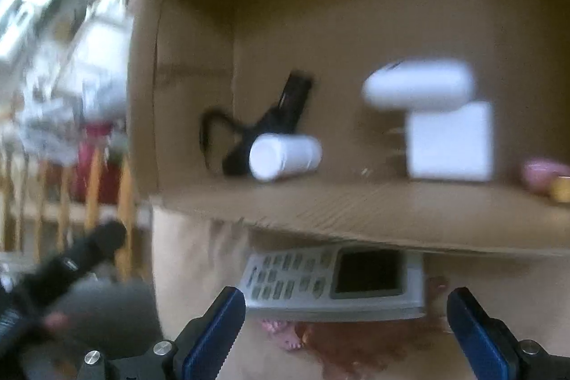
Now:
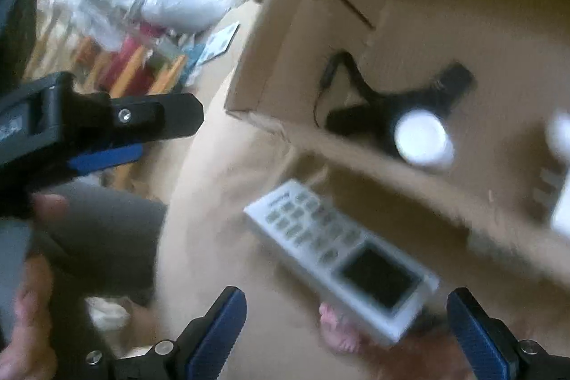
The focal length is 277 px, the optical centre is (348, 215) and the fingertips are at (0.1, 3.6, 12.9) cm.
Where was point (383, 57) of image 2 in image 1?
[249, 92]
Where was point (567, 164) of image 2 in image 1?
[404, 110]
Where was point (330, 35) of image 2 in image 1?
[194, 103]
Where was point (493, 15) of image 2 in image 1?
[313, 7]
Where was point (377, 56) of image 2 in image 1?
[244, 94]
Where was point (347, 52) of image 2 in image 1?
[215, 109]
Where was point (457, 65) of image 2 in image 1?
[292, 73]
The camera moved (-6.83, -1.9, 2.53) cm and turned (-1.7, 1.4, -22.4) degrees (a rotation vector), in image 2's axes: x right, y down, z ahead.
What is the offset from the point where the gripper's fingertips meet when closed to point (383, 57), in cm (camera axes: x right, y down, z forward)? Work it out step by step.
Match in image 1: (249, 92)
Lens distortion: too large to triangulate
Estimated depth ~ 17.9 cm
Right of the camera ~ 2.6 cm
Down from the camera ~ -11.6 cm
From the fingertips = (right, down, depth) - fingertips = (2.6, -11.6, 17.9) - (0.1, 3.6, 12.9) = (2.5, -15.2, 5.0) cm
If I closed now, would that point be between the fingertips? no
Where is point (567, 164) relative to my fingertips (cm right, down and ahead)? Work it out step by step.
Match in image 1: (404, 110)
Lens distortion: too large to triangulate
Estimated depth ~ 12.2 cm
Right of the camera ~ 12.8 cm
Down from the camera ~ -3.0 cm
From the fingertips = (right, down, depth) - fingertips = (12.8, -3.0, 12.2) - (0.1, 3.6, 12.9) = (12.7, -6.6, -0.7) cm
If I closed now, would that point be between the fingertips? no
